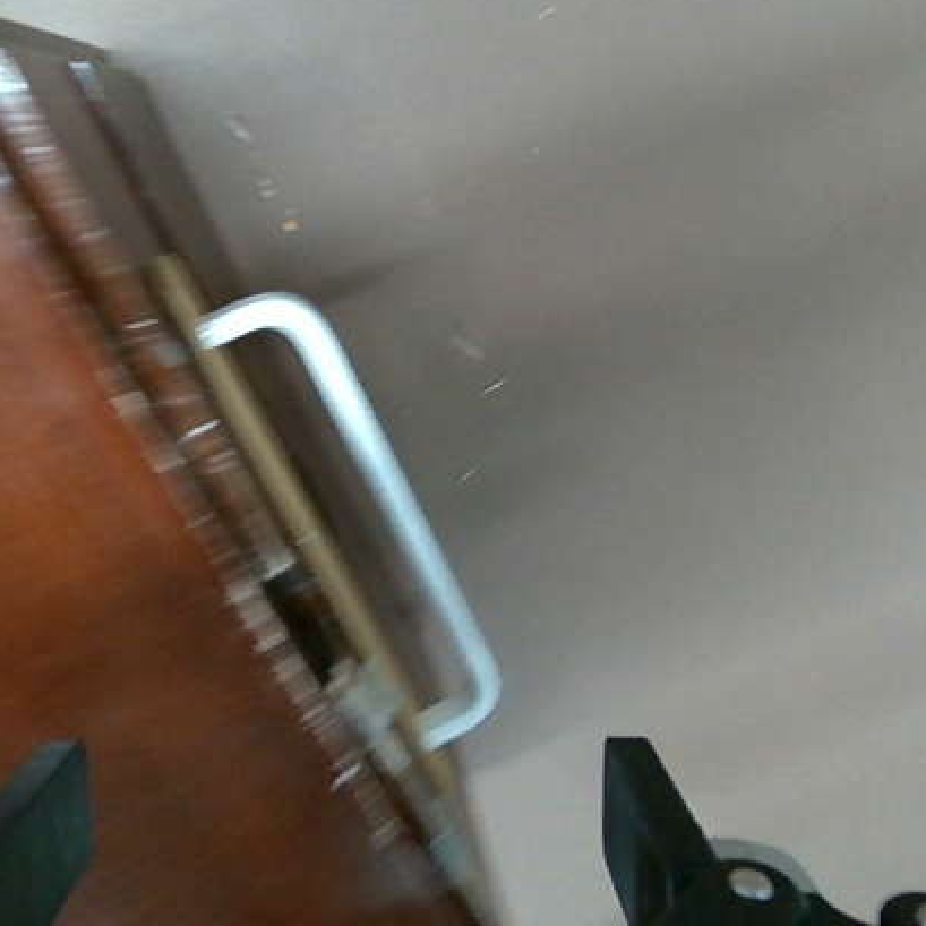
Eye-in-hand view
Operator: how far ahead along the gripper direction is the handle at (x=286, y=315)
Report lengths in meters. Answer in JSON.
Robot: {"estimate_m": 0.091}
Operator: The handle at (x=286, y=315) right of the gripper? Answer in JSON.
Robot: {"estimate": false}
